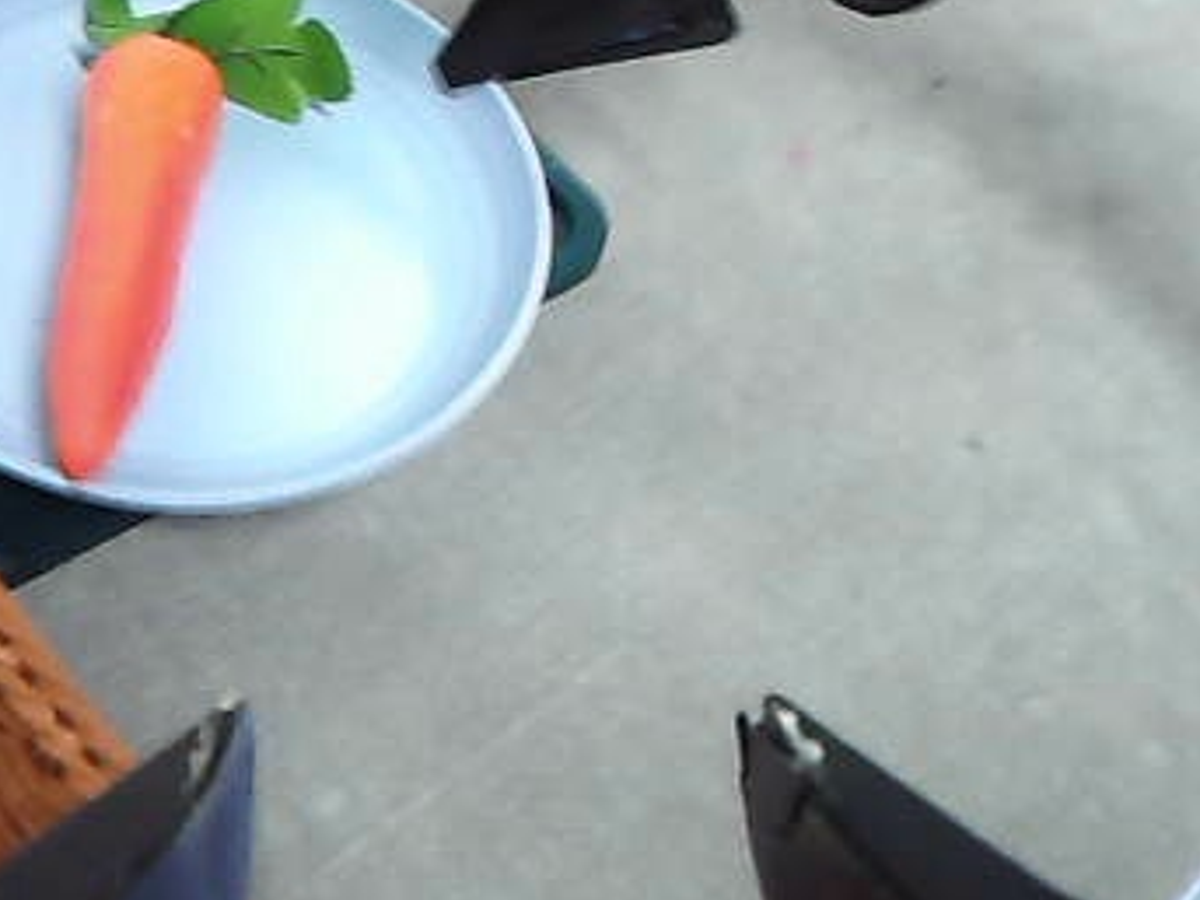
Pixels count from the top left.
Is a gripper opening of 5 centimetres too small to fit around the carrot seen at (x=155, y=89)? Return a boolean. False
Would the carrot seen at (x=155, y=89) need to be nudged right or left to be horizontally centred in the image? Right.
